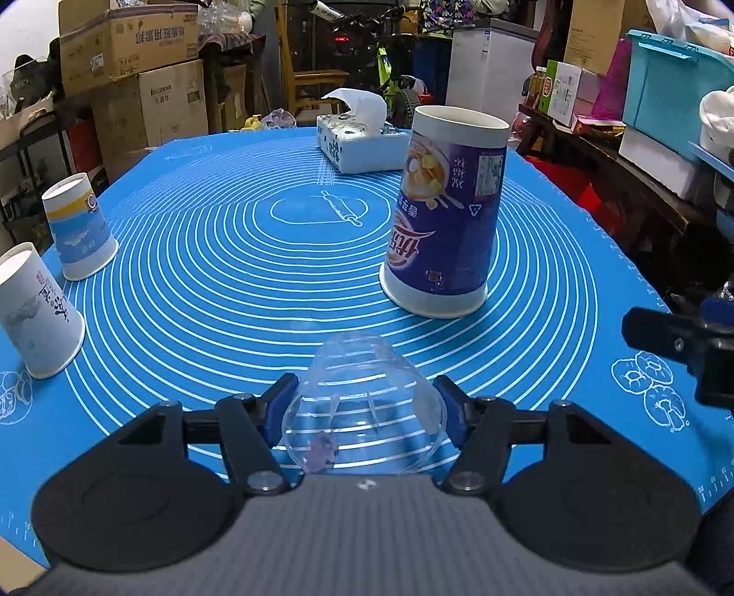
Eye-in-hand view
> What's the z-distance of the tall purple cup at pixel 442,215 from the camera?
18.1 cm
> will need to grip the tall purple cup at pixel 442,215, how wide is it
6.1 cm
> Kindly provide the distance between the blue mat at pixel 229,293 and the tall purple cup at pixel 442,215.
15.4 cm
